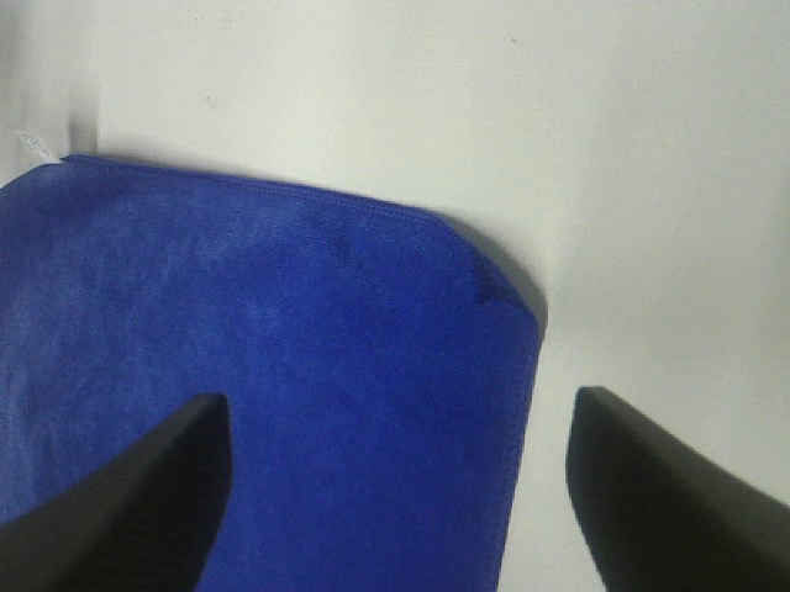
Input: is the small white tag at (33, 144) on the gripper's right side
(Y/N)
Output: N
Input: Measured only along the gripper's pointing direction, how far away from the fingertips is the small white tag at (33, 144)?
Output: roughly 250 mm
